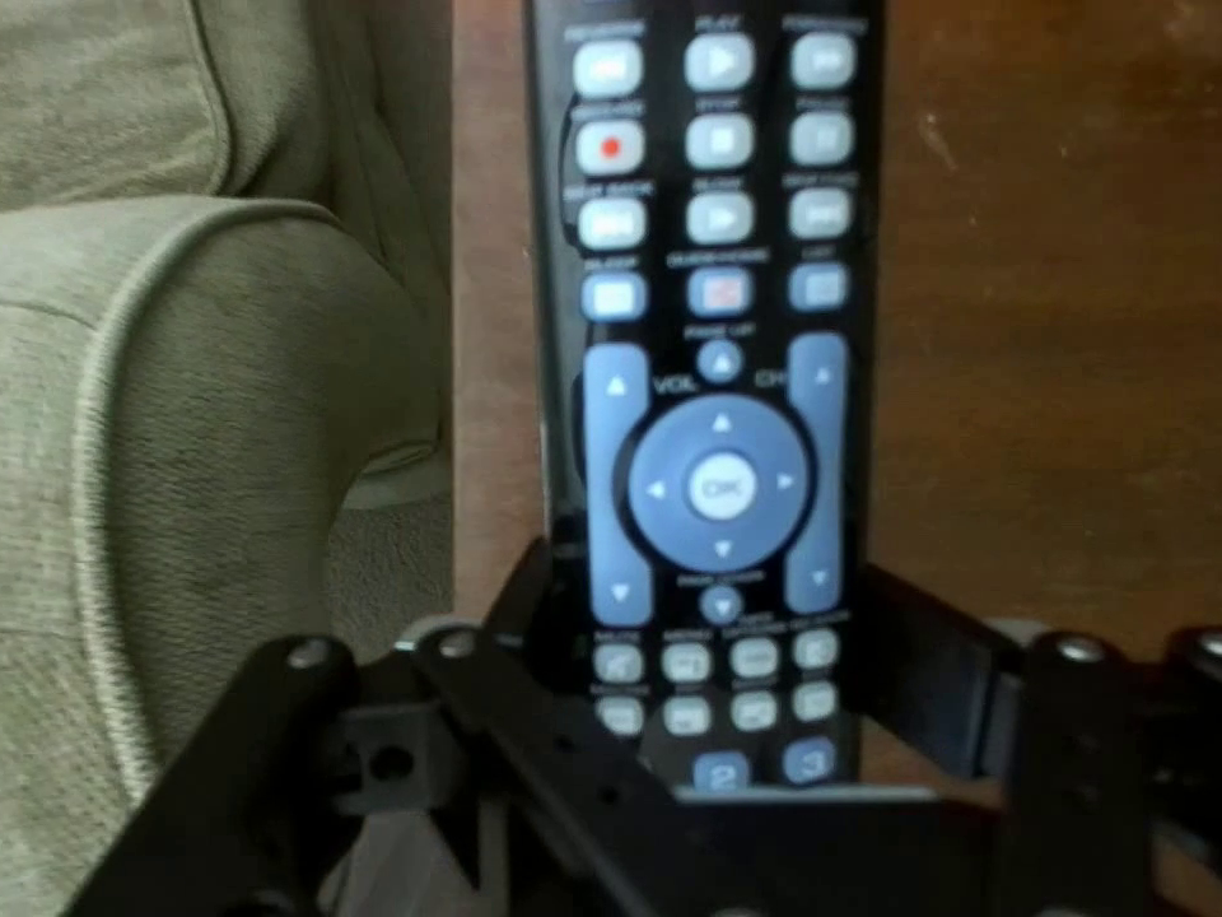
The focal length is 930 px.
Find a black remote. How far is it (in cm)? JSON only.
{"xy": [700, 97], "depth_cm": 13.3}
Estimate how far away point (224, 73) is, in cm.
50.4
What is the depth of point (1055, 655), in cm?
11.8
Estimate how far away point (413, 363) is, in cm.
63.5
